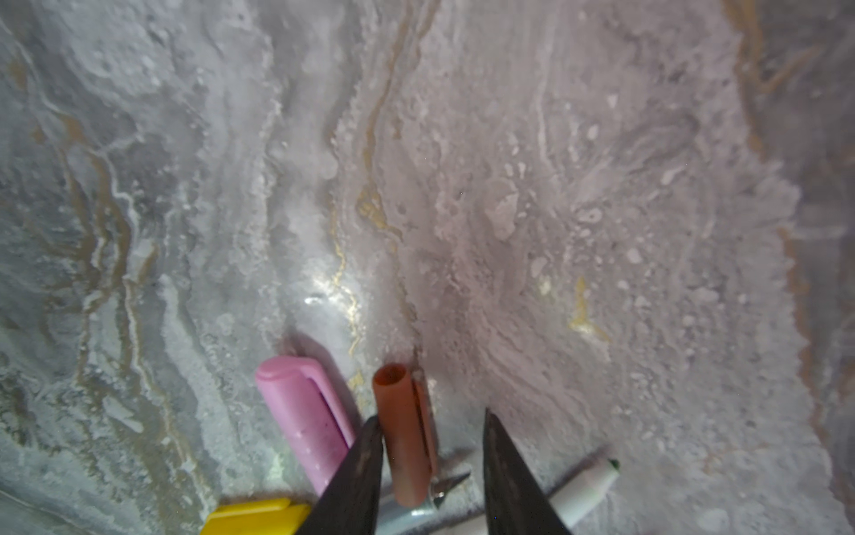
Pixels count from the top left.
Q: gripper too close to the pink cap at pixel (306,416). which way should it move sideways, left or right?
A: right
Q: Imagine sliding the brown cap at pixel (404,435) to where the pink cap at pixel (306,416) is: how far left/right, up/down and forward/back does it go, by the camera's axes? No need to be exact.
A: left by 0.03 m, up by 0.01 m, back by 0.00 m
